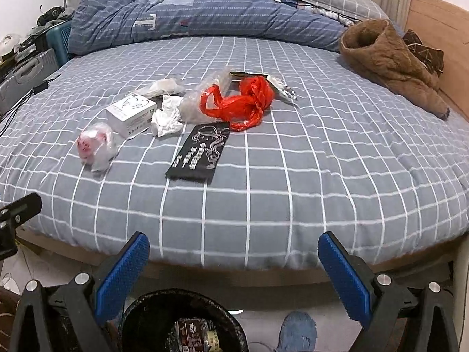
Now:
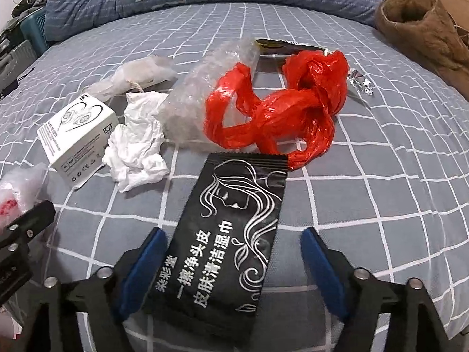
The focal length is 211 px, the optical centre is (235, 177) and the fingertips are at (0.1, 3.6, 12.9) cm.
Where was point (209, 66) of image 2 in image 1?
[203, 85]
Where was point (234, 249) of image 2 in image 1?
[206, 151]
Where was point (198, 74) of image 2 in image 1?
[198, 89]
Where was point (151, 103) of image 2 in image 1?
[175, 101]
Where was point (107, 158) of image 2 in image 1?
[152, 122]
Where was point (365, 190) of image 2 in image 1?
[276, 139]
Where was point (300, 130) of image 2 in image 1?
[245, 114]
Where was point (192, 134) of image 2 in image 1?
[193, 115]
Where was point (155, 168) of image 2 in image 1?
[176, 127]
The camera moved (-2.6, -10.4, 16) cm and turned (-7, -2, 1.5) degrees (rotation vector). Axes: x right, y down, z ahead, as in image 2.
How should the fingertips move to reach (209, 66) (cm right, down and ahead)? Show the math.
Match in image 1: (203, 85)
Lens distortion: too large to triangulate
Estimated depth ~ 15.5 cm
Right of the camera ~ -2.1 cm
Down from the camera ~ -9.0 cm
From the fingertips = (right, down, depth) - fingertips = (-2.1, -9.0, 15.5) - (0.1, 3.6, 12.9) = (-2.2, -12.6, 2.6) cm
Is that point where the fingertips would close? no
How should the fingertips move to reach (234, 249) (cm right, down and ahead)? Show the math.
Match in image 1: (206, 151)
Lens distortion: small
Corrected for the turn = (206, 151) rotated by (7, 2, -1.5) degrees = (212, 125)
Disparity in y = 125 - 249 = -124 px
Pixels from centre = 125 - 177 = -52 px
Depth = (focal length * move down - pixels from centre * move ahead) / disparity = (211 * (-10.4) - (-52) * 16) / (-124) = (-2194.4 - (-832)) / (-124) = -1362.4 / (-124) = 11.0 cm
Right of the camera ~ 0.0 cm
Down from the camera ~ 3.9 cm
From the fingertips = (right, down, depth) - fingertips = (0.0, 3.9, 11.0) - (0.1, 3.6, 12.9) = (-0.1, 0.3, -1.9) cm
Is that point where the fingertips would close? yes
